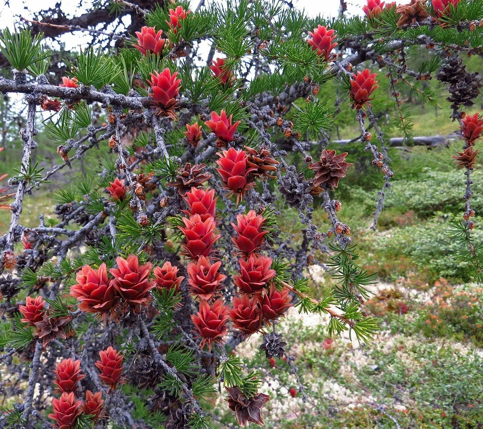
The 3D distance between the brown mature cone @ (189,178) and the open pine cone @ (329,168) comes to 3 inches.
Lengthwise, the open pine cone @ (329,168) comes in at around 1 inch.
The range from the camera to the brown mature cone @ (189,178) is 8 inches.
